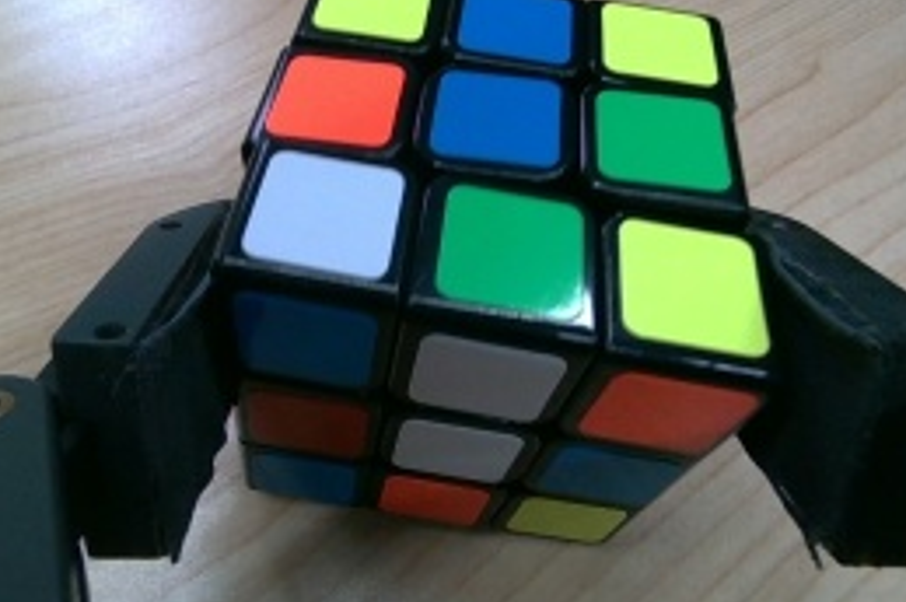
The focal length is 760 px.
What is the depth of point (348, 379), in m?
0.079
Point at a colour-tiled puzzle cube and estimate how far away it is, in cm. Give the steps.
Pixel: (498, 253)
Edges: (229, 222), (760, 292)
Size in the image = √((760 − 229)² + (292 − 222)²) = 536 px
Actual size ≈ 5.3 cm
Distance = focal length × actual size / size in the image = 760 × 5.3 / 536 = 7.5 cm
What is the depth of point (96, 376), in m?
0.066
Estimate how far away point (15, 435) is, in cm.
6.3
